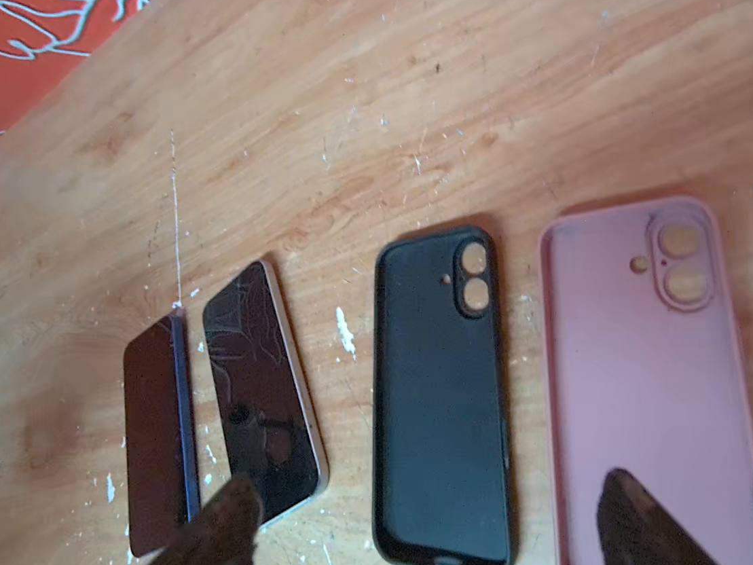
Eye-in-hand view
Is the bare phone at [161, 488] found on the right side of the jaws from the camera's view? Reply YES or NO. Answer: NO
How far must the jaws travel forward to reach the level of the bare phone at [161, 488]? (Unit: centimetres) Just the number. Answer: 15.0
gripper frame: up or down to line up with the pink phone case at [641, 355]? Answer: down
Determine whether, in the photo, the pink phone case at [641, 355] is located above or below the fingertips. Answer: above
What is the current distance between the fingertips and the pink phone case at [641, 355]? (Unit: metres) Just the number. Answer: 0.130
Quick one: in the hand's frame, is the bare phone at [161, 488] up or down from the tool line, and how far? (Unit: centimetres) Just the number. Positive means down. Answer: 20.4
